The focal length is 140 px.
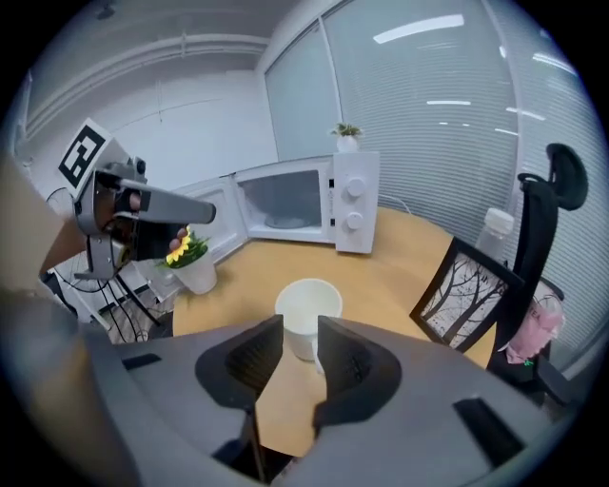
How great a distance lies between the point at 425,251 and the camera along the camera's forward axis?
1.156 ft

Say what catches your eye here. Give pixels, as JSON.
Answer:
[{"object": "cup", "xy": [307, 307]}]

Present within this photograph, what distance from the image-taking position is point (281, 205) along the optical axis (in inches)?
28.15

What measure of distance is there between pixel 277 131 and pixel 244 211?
1.705 metres

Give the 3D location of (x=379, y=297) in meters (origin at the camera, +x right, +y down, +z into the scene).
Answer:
(0.154, 0.108, 0.260)

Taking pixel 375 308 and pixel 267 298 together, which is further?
pixel 267 298

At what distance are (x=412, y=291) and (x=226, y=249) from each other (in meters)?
0.535

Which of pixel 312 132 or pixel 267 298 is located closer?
pixel 267 298

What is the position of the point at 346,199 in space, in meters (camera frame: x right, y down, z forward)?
(0.100, -0.101, 0.311)

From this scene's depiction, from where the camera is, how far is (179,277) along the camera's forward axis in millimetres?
269

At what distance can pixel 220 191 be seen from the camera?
400 mm

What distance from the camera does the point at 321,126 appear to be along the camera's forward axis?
104.7 centimetres

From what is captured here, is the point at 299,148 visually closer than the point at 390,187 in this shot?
No

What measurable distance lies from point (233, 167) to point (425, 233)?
2.042 meters

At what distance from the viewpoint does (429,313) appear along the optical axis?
176 millimetres

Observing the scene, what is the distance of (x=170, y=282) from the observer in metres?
0.293

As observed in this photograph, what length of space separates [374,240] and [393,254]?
92 mm

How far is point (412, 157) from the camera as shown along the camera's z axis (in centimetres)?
64.0
